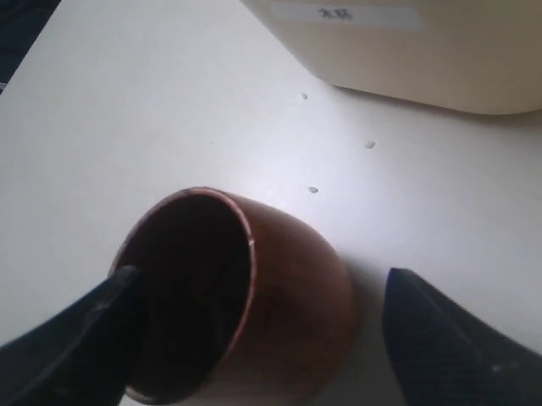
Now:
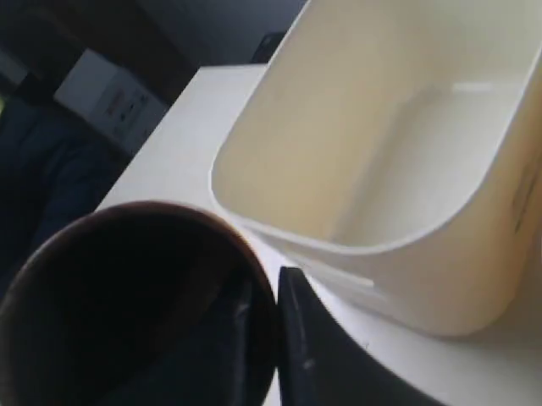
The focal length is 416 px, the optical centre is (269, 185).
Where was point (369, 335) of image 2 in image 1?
[360, 148]
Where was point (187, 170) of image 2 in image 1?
out of view
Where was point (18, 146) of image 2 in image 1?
out of view
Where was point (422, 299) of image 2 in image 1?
[463, 28]
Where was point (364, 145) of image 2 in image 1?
out of view
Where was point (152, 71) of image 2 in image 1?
out of view
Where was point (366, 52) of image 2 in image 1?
out of view
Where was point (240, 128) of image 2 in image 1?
out of view
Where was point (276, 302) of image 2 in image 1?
on the gripper
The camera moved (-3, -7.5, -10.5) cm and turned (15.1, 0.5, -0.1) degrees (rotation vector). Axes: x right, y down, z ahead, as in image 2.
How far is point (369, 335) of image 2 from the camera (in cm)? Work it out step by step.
In image 1: (360, 148)
Lens distortion: small
Without the rotation = (360, 148) rotated by (-15.1, -0.5, 0.1) degrees = (357, 259)
Disparity in y = 259 - 335 = -76 px
Pixels from centre = 259 - 185 = 74 px
Depth = (focal length × move down - pixels from centre × move ahead) / disparity = (416 × (-7.5) - 74 × (-10.5)) / (-76) = (-3120 - (-777)) / (-76) = -2343 / (-76) = 30.8 cm
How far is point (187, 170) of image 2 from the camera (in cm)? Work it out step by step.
In image 1: out of view, so can't triangulate
Depth by eye ≈ 60.1 cm
